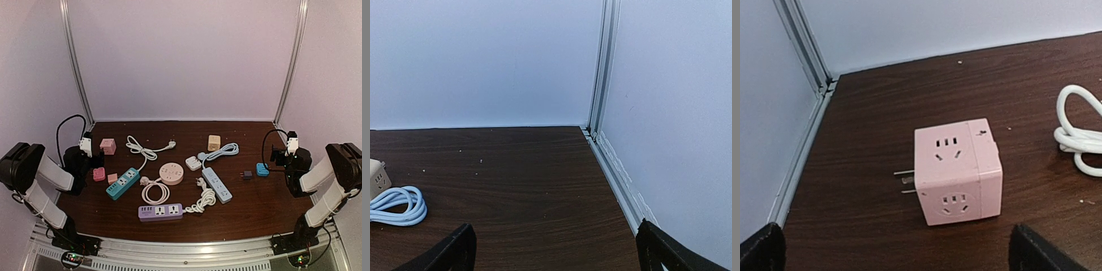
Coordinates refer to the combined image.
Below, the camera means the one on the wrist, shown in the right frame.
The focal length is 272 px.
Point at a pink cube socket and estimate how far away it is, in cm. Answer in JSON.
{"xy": [957, 171], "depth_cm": 17.2}
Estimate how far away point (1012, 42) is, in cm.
41.9
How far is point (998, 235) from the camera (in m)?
0.184
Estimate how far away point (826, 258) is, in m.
0.202
